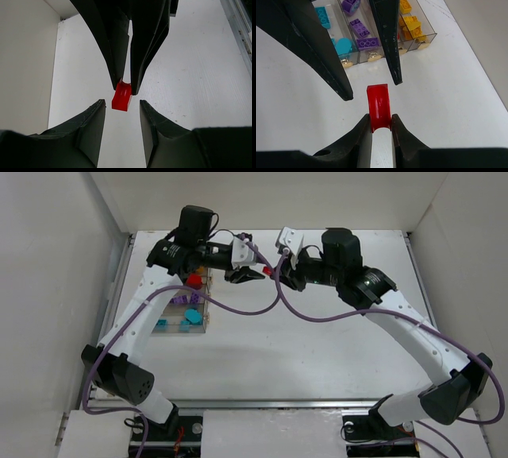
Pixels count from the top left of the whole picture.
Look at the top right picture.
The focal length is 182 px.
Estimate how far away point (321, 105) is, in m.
0.45
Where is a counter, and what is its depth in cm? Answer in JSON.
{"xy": [287, 116], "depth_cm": 42.5}
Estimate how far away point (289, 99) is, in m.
0.44
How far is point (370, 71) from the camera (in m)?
0.51
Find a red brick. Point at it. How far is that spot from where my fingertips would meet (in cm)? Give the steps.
Where the fingertips would meet: at (382, 118), depth: about 14.9 cm
Red brick: at (378, 103), depth: about 13.9 cm
Ahead = object depth - fingertip depth = 13.9 - 14.9 = -1.0 cm
Right of the fingertips: about -0.2 cm
Down from the fingertips: about -1.3 cm
Distance = sqrt(ahead^2 + right^2 + down^2) = sqrt((-1.0)^2 + (-0.2)^2 + (-1.3)^2) = 1.7 cm
